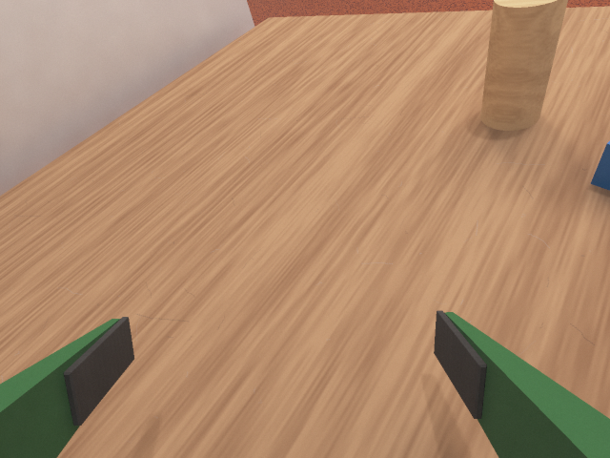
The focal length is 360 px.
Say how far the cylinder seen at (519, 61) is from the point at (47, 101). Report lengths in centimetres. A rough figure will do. They're about 46 centimetres apart.
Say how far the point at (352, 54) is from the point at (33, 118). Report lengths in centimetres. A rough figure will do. They're about 35 centimetres apart.
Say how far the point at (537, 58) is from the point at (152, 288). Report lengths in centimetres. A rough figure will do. They're about 26 centimetres apart.
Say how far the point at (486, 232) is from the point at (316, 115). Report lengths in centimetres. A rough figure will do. They're about 18 centimetres apart.
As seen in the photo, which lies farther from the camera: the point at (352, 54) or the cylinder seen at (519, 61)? The point at (352, 54) lies farther out.
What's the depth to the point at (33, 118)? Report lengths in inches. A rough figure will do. I'd say 16 inches.
